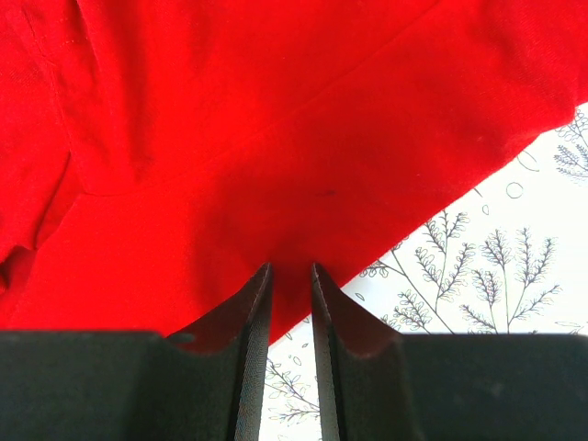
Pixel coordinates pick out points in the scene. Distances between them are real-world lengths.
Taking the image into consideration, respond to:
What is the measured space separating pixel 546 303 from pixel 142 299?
0.167m

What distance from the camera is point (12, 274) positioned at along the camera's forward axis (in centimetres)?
16.7

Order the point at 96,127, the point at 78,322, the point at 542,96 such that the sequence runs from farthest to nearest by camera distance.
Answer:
the point at 78,322
the point at 96,127
the point at 542,96

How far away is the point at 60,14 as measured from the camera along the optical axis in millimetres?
128

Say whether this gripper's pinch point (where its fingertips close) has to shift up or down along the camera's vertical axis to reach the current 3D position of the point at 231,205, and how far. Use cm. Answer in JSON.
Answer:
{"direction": "up", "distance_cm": 2.7}

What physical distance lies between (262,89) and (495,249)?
0.351 ft

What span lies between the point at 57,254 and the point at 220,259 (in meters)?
0.070

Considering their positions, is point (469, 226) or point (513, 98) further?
point (469, 226)

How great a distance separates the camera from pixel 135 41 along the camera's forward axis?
0.126m

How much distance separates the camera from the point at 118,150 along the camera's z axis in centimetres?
13.8

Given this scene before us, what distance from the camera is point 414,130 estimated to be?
0.123 meters

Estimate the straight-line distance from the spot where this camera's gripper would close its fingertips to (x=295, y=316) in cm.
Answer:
2.1

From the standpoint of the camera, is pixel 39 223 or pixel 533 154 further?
pixel 39 223

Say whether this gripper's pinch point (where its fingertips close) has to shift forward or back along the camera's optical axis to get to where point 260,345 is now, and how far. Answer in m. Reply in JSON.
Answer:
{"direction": "back", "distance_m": 0.041}

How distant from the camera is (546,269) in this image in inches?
5.44

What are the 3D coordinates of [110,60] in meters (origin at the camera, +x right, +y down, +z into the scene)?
(-0.065, -0.058, 0.126)

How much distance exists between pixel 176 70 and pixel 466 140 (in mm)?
104

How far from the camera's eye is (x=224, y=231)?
0.145 m

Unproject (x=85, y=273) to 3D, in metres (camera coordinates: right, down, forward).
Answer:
(-0.090, 0.021, 0.155)

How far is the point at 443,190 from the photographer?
0.129 m

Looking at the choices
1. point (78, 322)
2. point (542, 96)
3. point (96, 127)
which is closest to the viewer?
point (542, 96)

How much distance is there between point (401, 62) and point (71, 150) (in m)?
0.127

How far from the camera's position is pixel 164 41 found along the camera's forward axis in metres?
0.126

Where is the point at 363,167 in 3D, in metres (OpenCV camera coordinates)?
(0.025, -0.020, 0.129)

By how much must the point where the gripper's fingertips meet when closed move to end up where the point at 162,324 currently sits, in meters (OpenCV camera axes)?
(-0.057, 0.025, 0.010)

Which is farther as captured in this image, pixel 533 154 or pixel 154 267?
pixel 154 267

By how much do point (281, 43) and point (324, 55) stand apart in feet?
0.050
